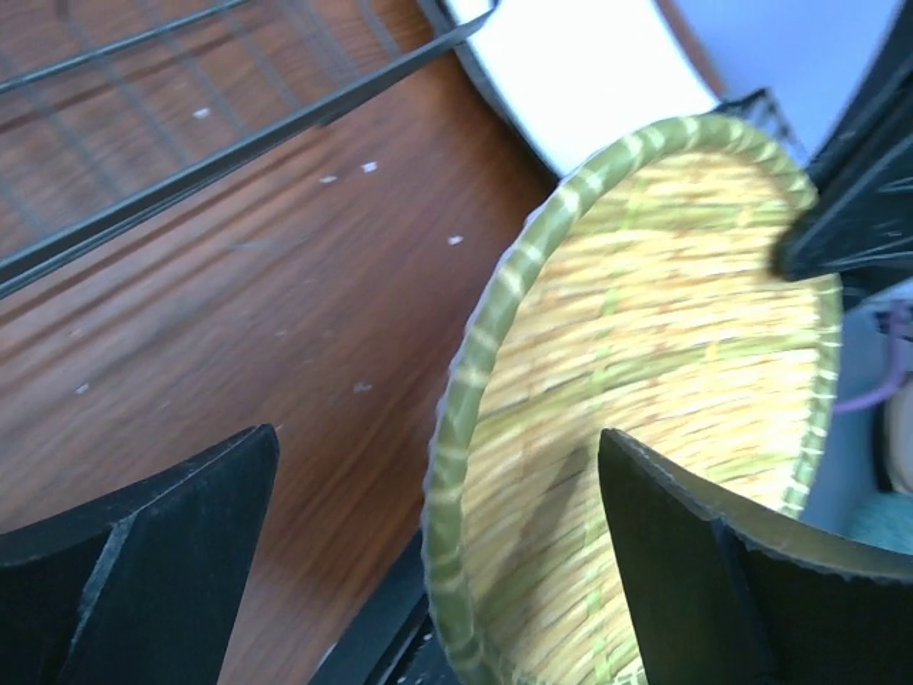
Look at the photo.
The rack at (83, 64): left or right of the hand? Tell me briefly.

Easy: left.

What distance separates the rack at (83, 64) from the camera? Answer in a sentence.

The camera is 23.7cm from the rack at (83, 64).

